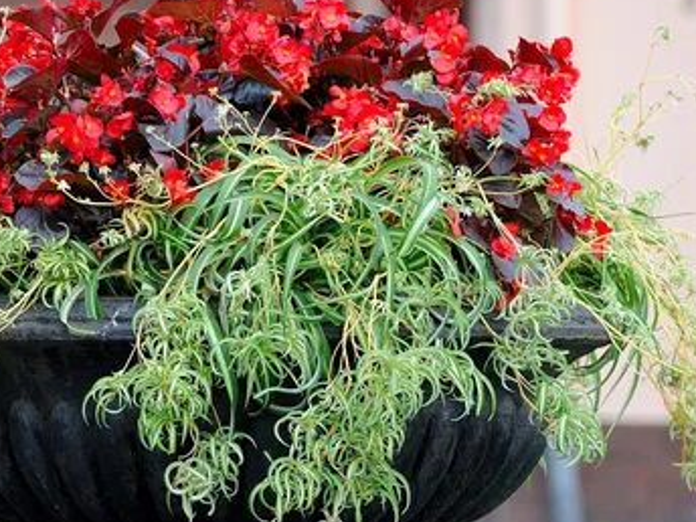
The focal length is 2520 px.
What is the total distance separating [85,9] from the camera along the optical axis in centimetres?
400

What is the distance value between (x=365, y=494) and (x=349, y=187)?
0.43 metres

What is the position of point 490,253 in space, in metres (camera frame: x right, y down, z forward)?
(0.21, -0.01, 3.68)

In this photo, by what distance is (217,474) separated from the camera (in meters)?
3.49

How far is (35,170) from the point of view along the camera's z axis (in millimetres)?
3654

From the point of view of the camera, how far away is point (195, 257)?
3.54m

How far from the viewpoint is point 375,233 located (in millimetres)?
3551

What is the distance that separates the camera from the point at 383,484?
3.52 m

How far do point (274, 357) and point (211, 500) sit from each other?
257mm

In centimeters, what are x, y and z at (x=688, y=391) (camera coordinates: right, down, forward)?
(54, 21, 405)

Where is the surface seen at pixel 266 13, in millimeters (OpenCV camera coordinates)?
(-128, -389, 3956)

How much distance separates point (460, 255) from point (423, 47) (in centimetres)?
44

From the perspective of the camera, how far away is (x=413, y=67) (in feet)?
13.1

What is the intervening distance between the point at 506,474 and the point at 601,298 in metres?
0.31

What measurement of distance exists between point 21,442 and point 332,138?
2.10 feet

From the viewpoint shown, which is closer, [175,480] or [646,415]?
[175,480]

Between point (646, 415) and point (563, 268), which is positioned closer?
point (563, 268)

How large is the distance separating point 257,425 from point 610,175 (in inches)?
37.3

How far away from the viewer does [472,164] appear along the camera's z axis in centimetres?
384

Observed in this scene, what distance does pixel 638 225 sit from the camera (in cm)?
409

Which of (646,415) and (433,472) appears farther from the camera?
(646,415)
